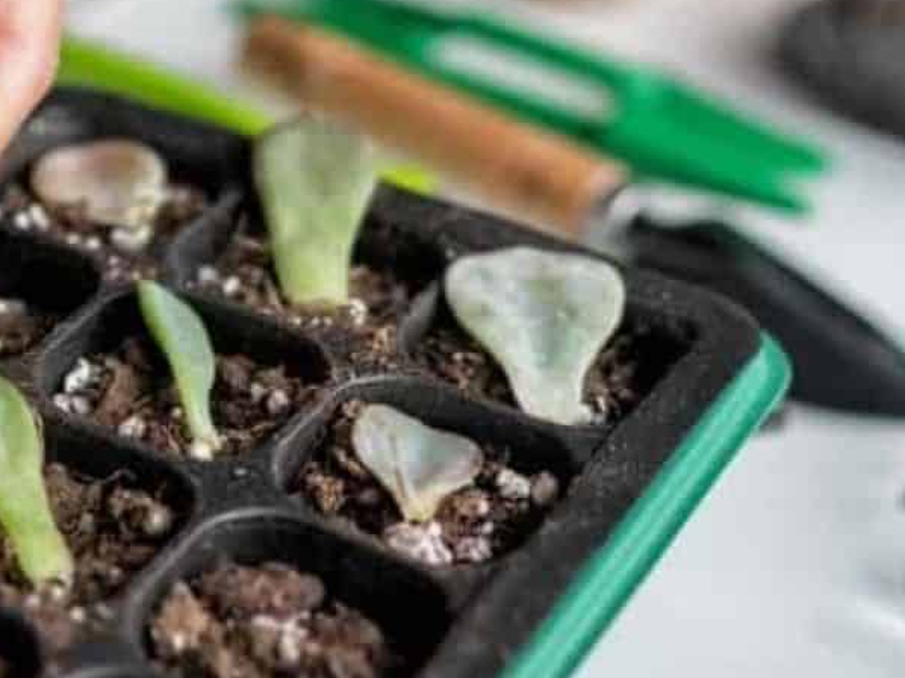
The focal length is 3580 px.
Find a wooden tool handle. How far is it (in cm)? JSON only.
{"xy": [435, 123], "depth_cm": 67.2}
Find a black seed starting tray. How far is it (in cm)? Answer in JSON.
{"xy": [185, 536], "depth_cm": 51.3}
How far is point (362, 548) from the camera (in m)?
0.51
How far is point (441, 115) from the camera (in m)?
0.67
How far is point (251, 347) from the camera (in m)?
0.56
